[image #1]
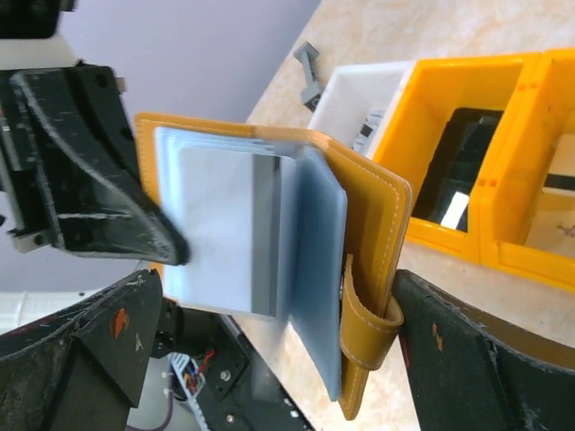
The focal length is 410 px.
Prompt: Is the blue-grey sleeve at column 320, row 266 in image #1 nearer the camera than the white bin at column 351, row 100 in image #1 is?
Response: yes

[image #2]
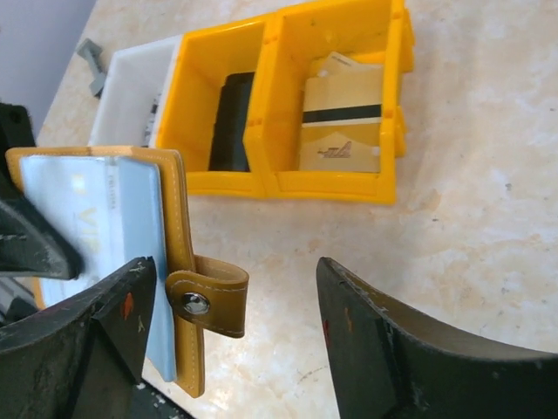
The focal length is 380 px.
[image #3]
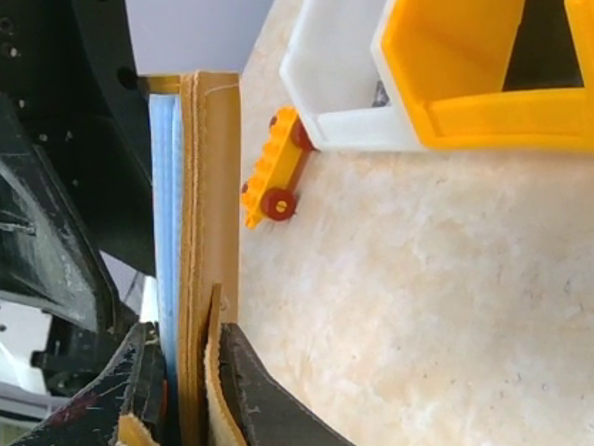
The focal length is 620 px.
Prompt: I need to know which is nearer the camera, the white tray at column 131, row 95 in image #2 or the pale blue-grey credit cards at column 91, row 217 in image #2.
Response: the pale blue-grey credit cards

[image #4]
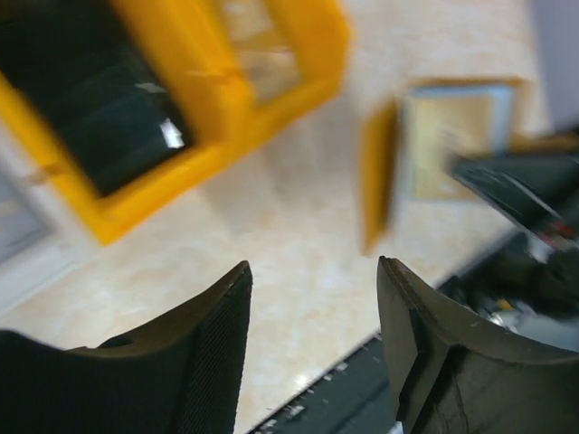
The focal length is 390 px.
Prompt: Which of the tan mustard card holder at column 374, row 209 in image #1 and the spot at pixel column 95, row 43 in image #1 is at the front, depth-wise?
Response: the tan mustard card holder at column 374, row 209 in image #1

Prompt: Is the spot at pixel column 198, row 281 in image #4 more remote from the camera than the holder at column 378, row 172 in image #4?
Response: yes

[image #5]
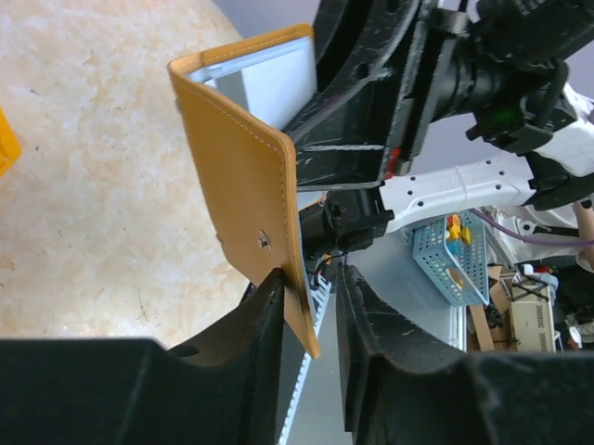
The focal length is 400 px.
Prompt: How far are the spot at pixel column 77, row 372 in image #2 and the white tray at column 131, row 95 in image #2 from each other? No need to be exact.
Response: 48 cm

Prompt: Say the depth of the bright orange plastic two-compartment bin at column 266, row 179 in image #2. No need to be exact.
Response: 36 cm

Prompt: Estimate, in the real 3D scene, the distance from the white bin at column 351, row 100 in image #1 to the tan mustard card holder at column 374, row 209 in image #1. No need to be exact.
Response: 42 cm

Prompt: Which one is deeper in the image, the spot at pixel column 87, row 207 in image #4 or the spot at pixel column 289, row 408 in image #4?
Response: the spot at pixel column 289, row 408 in image #4

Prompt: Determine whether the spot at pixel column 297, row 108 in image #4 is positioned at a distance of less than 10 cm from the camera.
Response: no

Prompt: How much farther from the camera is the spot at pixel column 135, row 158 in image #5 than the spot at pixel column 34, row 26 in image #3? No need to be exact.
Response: 26 cm

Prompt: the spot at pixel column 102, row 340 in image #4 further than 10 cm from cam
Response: yes

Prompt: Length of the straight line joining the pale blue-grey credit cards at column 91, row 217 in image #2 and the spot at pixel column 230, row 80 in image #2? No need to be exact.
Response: 33 cm

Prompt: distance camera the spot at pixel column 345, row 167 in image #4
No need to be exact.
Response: 41 cm

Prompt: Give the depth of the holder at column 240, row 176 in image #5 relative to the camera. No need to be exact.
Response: 15 cm

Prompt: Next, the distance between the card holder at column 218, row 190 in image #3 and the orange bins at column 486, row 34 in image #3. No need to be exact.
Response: 30 cm

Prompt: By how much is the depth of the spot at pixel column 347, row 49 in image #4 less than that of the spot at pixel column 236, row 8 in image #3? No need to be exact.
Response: 45 cm

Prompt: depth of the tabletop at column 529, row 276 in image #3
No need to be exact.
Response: 32 cm

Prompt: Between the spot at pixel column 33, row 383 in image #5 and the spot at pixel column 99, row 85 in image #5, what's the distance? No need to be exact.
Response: 49 cm

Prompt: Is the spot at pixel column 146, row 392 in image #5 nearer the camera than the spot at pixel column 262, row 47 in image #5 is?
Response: yes

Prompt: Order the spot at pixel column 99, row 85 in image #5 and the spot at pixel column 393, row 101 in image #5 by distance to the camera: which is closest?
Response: the spot at pixel column 393, row 101 in image #5

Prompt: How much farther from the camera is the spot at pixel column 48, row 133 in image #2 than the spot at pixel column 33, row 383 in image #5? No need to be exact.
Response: 61 cm

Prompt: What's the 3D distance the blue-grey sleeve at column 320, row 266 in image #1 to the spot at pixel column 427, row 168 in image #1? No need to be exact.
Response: 33 cm

